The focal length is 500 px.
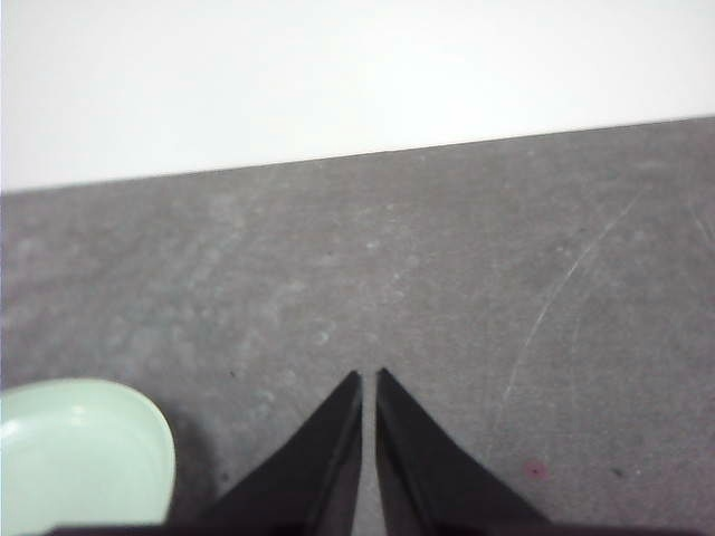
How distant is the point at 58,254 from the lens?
55.0 cm

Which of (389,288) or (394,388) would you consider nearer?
(394,388)

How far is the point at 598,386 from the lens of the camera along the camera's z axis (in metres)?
0.288

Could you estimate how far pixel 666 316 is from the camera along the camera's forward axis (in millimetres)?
332

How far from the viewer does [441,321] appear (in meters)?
0.360

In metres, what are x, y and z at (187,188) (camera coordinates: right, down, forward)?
(-0.244, -0.107, 0.687)

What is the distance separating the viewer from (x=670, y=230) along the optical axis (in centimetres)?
42.5

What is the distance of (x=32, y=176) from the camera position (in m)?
0.768

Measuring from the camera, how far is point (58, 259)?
0.538 metres

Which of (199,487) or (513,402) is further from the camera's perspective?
(513,402)

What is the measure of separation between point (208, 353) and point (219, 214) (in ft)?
0.864

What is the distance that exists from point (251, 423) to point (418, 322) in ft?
0.440

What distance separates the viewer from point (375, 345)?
0.347 meters

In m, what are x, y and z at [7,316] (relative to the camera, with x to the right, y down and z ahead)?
(-0.317, 0.044, 0.446)

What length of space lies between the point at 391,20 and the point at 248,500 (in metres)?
0.635

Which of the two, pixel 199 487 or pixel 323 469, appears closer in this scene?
pixel 323 469

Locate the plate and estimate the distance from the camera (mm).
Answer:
(78, 452), 295 mm

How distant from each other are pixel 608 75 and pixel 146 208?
0.597 metres
